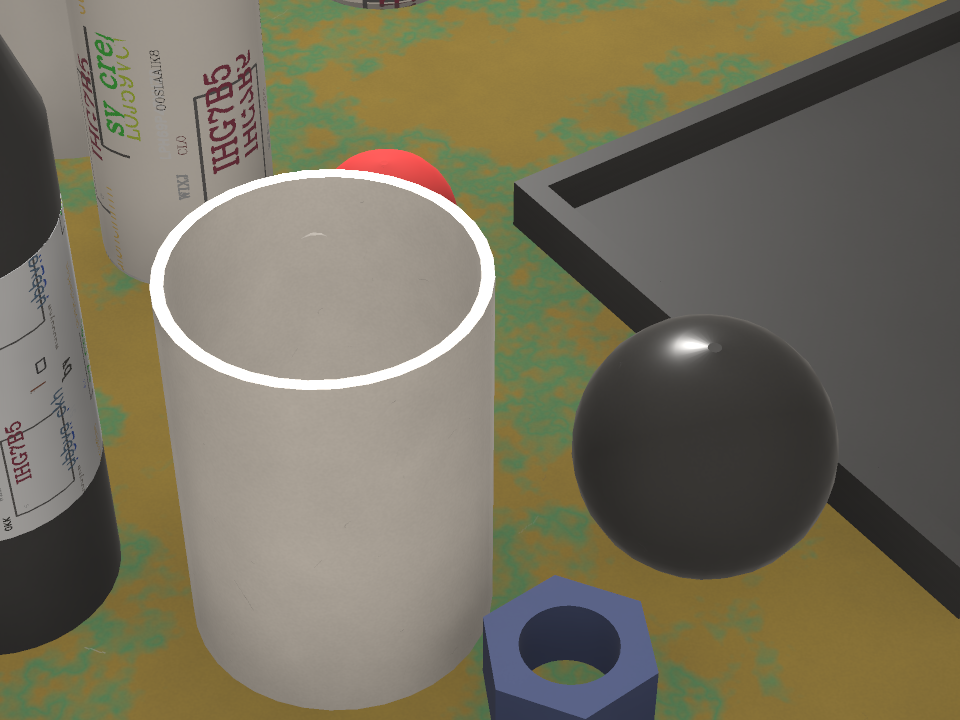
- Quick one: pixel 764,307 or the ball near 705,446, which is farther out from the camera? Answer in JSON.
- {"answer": "pixel 764,307"}
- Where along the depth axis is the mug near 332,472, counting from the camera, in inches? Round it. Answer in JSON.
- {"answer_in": 17}
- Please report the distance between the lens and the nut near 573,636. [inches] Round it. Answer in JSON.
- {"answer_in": 20}
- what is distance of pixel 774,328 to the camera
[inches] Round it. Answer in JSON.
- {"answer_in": 23}
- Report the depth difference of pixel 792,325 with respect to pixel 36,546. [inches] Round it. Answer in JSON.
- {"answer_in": 4}
